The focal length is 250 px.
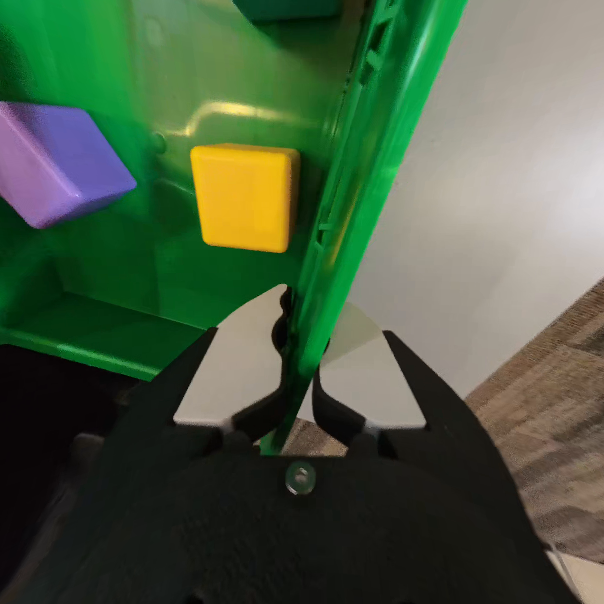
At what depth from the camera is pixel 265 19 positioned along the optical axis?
0.346 feet

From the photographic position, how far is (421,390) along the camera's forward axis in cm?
7.4

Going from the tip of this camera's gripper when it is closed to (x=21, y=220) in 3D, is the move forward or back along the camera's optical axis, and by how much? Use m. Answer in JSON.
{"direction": "forward", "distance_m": 0.020}

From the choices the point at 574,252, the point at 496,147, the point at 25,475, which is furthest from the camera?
the point at 25,475

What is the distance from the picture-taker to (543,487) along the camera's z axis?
1521mm

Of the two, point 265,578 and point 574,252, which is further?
point 574,252

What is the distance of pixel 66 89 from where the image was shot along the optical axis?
0.132 metres

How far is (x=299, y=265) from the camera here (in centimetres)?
16.6

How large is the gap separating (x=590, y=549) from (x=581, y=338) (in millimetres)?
2225

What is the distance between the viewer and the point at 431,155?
0.129 meters

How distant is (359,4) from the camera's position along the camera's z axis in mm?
102

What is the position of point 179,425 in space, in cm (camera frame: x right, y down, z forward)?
(-3.1, 3.1, 6.4)

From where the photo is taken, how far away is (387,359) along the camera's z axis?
8.4 cm

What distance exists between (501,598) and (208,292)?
19.0 centimetres

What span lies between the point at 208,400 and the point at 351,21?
155 mm

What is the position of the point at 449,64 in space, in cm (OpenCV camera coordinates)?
(6.4, -10.3, 11.0)

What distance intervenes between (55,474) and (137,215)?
0.308 metres

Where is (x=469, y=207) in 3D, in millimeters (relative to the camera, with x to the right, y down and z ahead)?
(92, -52, 139)

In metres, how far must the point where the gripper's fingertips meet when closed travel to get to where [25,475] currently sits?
0.344

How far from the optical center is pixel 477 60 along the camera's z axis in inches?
4.26

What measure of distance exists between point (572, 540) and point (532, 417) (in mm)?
1597

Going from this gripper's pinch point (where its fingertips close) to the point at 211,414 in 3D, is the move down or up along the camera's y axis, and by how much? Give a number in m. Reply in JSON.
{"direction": "down", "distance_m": 0.036}

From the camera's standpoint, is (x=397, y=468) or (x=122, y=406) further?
(x=122, y=406)

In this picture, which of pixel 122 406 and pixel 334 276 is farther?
pixel 122 406

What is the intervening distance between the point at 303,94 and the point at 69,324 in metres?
0.221

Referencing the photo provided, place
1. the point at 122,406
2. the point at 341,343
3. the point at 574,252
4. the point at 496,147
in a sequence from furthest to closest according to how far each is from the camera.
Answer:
1. the point at 122,406
2. the point at 574,252
3. the point at 496,147
4. the point at 341,343

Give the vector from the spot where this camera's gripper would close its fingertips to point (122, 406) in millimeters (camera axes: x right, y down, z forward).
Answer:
(-280, 171, 250)
